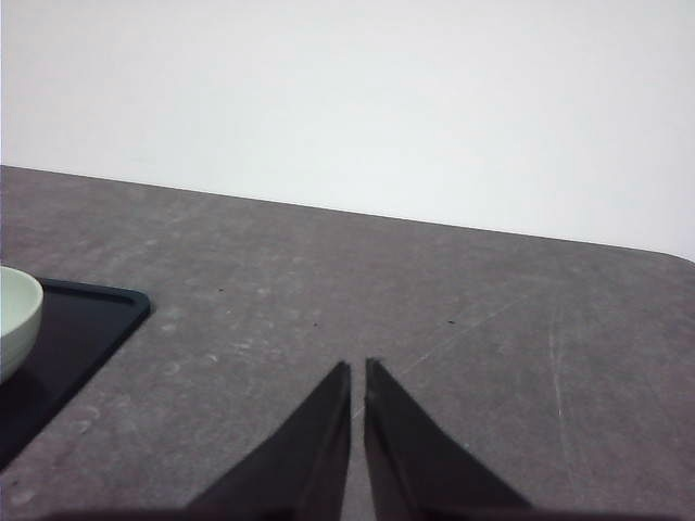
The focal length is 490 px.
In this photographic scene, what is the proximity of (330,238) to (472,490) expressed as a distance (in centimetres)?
57.2

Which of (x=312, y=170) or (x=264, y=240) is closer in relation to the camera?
(x=264, y=240)

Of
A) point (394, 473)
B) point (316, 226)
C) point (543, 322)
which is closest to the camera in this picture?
point (394, 473)

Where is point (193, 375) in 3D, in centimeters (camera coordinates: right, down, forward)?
(-11.9, 8.5, 36.0)

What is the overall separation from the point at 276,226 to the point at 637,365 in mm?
438

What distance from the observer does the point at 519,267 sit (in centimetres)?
61.8

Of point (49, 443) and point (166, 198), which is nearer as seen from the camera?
point (49, 443)

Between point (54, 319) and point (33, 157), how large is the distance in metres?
0.49

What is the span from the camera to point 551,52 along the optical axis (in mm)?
635

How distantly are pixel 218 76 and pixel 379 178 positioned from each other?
26.5 centimetres

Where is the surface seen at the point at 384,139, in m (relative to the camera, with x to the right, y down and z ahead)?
(0.040, -0.170, 0.698)

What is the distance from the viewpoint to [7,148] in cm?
75.9

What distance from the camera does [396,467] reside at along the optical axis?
77 millimetres

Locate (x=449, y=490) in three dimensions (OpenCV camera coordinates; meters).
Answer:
(0.013, 0.033, 0.070)

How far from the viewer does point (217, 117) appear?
2.326 ft

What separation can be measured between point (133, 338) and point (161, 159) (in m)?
0.42

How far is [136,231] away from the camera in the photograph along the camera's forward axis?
1.922ft

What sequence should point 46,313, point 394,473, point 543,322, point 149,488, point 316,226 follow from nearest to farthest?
point 394,473, point 149,488, point 46,313, point 543,322, point 316,226

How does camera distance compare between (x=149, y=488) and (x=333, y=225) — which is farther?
(x=333, y=225)

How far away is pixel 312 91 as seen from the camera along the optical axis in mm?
682

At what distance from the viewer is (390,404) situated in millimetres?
99

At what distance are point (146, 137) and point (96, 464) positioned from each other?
563 millimetres

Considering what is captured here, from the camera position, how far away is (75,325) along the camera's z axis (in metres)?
0.40
